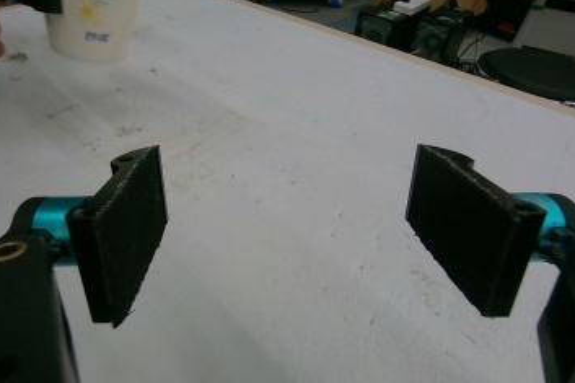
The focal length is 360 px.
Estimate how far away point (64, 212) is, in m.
0.080
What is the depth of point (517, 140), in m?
0.313
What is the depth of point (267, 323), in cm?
18.0
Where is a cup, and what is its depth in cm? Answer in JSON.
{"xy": [90, 30], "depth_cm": 24.9}
